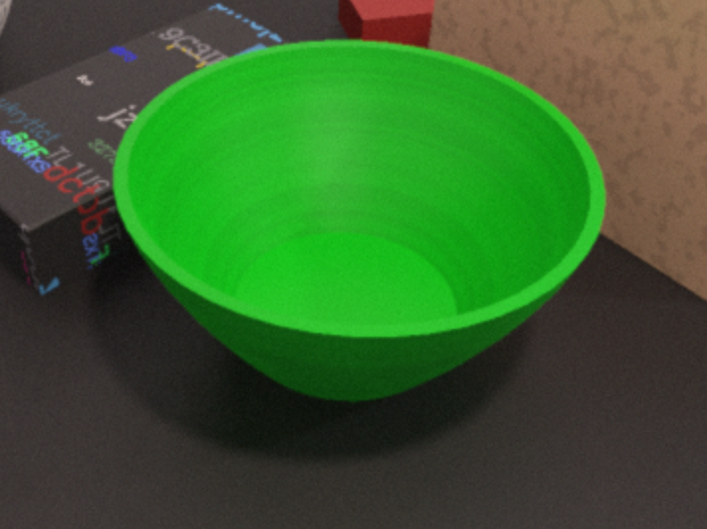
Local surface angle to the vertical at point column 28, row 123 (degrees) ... 90
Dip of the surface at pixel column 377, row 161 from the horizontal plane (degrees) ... 60
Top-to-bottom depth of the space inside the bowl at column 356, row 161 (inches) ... 2
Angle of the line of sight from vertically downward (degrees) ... 48
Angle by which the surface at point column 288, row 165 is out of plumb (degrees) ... 30
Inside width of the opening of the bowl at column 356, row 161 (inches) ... 4
